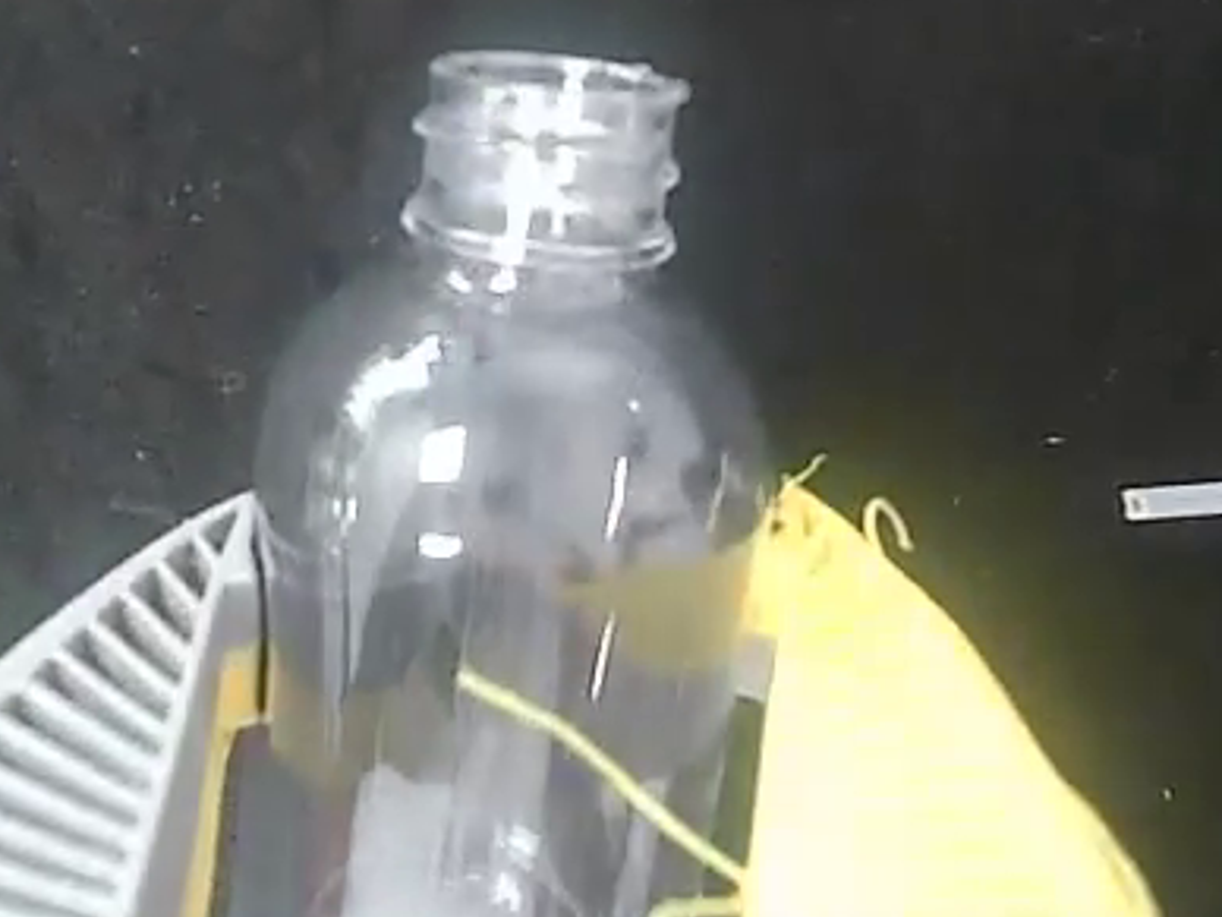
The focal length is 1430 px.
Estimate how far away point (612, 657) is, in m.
0.110
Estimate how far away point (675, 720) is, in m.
0.112
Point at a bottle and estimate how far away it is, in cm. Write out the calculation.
Pixel: (392, 842)
Endpoints: (264, 575), (742, 607)
Size in pixels = √((742 − 264)² + (607 − 575)²) = 479 px
Real size ≈ 3.8 cm
Distance from the camera = focal length × real size / size in pixels = 1430 × 3.8 / 479 = 11.3 cm
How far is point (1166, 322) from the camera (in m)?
0.172
